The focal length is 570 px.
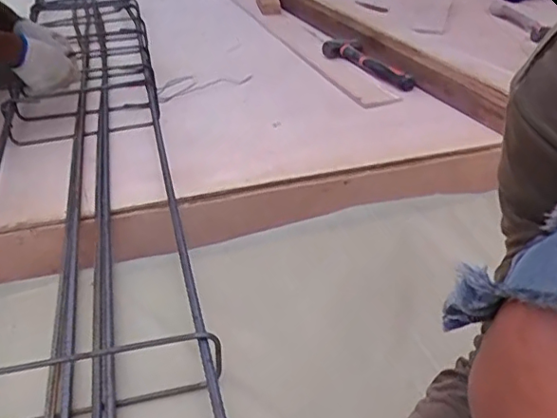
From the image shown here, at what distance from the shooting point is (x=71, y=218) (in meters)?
0.946

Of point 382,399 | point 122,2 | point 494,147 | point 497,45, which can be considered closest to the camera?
point 382,399

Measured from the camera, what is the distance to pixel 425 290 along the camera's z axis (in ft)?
2.598

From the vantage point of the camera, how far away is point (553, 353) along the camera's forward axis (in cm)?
20.5

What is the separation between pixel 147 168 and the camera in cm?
111.9

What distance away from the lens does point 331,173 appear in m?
1.085

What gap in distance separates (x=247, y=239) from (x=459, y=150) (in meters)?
0.504

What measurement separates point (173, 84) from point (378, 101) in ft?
1.668

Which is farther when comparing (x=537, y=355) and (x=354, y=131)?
(x=354, y=131)

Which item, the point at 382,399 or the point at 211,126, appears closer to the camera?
the point at 382,399

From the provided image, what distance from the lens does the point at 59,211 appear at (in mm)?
1148

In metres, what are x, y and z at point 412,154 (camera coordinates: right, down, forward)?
(0.270, -0.110, 1.146)

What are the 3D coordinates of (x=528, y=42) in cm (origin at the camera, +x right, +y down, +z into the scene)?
(73.3, -48.9, 166.3)

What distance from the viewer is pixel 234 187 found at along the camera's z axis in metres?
1.046

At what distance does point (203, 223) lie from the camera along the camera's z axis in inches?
39.07

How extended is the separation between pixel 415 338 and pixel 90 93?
3.328 feet

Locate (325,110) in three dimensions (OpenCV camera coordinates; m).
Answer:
(0.116, -0.241, 1.392)

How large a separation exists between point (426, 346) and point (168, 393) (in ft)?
1.024

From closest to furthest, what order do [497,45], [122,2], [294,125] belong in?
1. [294,125]
2. [497,45]
3. [122,2]

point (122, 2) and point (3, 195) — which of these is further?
point (122, 2)

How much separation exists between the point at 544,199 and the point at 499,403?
0.124m

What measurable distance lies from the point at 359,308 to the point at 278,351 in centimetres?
13.6

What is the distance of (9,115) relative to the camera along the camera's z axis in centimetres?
117.6
